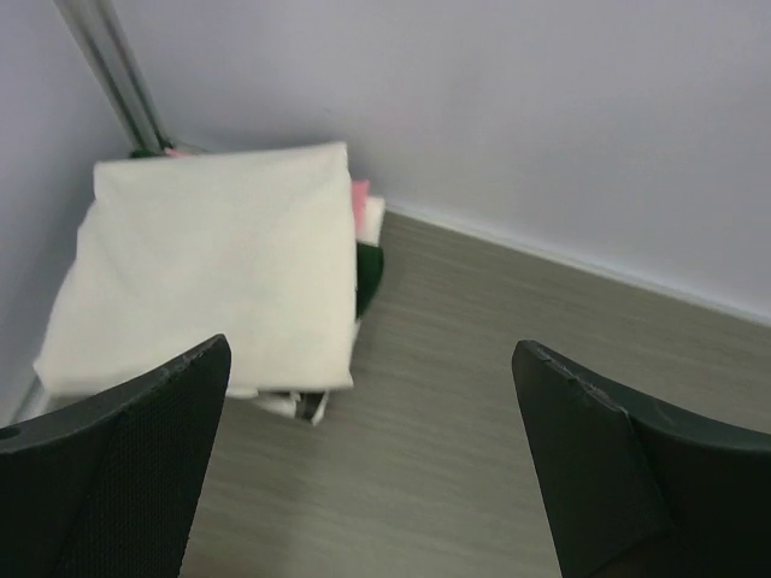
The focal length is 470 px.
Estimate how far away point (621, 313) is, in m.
0.54
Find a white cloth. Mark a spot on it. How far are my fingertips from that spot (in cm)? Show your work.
Where the fingertips would meet: pixel (376, 349), depth ≈ 14.9 cm
White cloth: pixel (199, 247), depth ≈ 40.7 cm
Forward = object depth - fingertip depth = 40.7 - 14.9 = 25.8 cm
Right of the fingertips ≈ -15.8 cm
Down from the fingertips ≈ -5.6 cm
Distance = sqrt(forward^2 + right^2 + down^2) = sqrt(25.8^2 + (-15.8)^2 + (-5.6)^2) = 30.8 cm
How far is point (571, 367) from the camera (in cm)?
11.6
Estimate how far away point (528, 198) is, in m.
0.49
